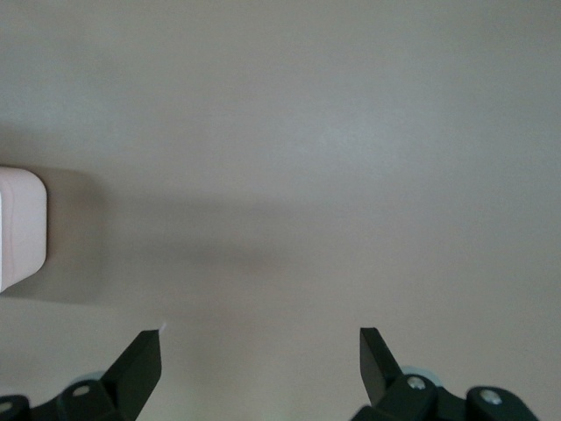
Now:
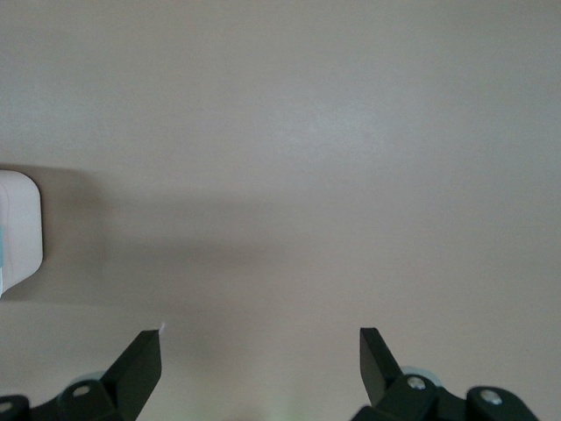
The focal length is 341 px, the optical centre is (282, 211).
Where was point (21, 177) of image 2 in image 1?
[29, 175]
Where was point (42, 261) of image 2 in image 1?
[45, 260]
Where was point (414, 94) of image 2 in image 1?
[429, 108]
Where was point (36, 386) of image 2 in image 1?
[36, 386]
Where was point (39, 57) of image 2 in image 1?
[55, 58]
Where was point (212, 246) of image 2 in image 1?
[215, 255]
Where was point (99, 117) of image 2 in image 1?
[109, 119]
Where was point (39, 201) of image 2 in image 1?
[45, 200]
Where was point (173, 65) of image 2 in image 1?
[185, 70]
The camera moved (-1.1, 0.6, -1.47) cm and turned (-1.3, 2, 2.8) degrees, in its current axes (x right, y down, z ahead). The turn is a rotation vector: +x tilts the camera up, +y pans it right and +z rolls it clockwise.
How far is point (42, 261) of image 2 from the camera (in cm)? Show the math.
In image 1: (45, 260)
Lens distortion: small
Without the rotation = (45, 260) rotated by (1.3, -2, -2.8) degrees = (30, 265)
Disparity in x = 30 - 42 = -12 px
Pixels from centre = 30 - 282 = -252 px
Depth = (focal length * move right - pixels from centre * move ahead) / disparity = (341 * (-1.1) - (-252) * (-1.47)) / (-12) = (-375.1 - 370.44) / (-12) = -745.54 / (-12) = 62.1 cm
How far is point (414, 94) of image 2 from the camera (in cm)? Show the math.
In image 1: (429, 108)
Lens distortion: small
Without the rotation = (429, 108) rotated by (1.3, -2, -2.8) degrees = (411, 94)
Disparity in x = 411 - 414 = -3 px, too small to triangulate
Estimated depth: about 58.7 cm
